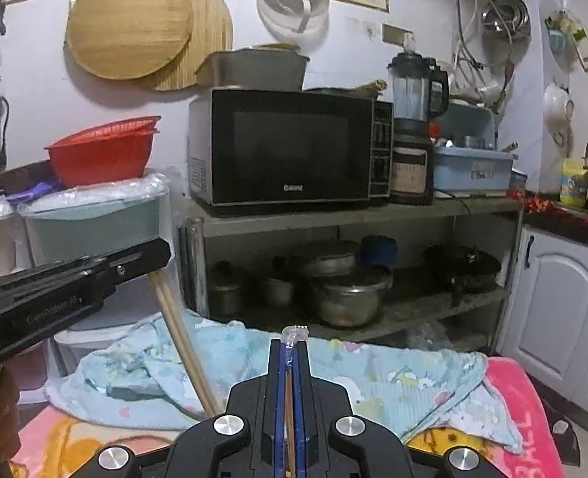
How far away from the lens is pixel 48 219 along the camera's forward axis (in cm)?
64.5

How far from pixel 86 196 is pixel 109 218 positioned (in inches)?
2.81

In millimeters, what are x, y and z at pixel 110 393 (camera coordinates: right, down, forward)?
(-298, 246, 504)

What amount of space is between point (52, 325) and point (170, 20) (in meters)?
1.07

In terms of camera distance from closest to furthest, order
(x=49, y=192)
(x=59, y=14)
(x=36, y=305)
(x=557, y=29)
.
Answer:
1. (x=36, y=305)
2. (x=49, y=192)
3. (x=59, y=14)
4. (x=557, y=29)

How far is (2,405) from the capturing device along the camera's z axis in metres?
0.12

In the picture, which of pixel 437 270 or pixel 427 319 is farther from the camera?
pixel 437 270

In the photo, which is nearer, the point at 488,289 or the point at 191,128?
the point at 191,128

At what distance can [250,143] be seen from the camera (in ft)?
2.54

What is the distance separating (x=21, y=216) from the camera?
2.139 feet

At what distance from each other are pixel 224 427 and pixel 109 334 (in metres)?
0.84

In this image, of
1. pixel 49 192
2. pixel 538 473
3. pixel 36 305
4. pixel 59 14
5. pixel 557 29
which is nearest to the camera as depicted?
pixel 36 305

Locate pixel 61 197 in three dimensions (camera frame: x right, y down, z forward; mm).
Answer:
(-486, -95, 659)

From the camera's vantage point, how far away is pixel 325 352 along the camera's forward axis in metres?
0.66

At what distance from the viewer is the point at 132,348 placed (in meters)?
0.62

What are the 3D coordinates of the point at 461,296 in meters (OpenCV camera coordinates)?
(0.606, 0.200, 1.222)

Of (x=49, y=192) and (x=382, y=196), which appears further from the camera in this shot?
(x=382, y=196)

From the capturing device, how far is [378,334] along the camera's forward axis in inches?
40.92

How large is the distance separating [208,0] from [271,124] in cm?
55.8

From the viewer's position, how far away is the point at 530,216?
118.4 centimetres

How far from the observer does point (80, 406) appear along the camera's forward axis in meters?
0.47

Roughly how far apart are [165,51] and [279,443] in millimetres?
1098

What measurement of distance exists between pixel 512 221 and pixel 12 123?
175.7 centimetres
